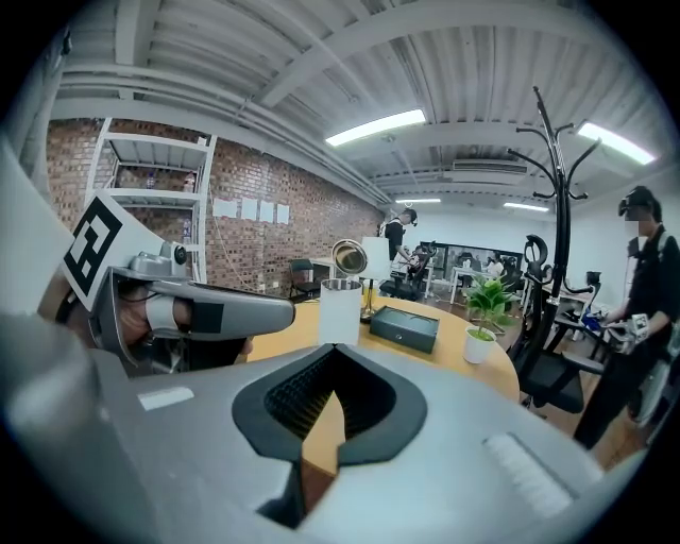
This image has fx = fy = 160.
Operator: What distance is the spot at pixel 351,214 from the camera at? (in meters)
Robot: 3.920
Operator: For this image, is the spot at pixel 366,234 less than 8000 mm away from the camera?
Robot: yes
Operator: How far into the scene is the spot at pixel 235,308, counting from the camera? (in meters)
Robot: 0.098
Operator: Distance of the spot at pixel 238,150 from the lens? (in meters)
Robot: 1.640
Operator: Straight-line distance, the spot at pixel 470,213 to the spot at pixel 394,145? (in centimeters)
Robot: 327.5
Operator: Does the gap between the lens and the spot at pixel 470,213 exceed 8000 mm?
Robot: no
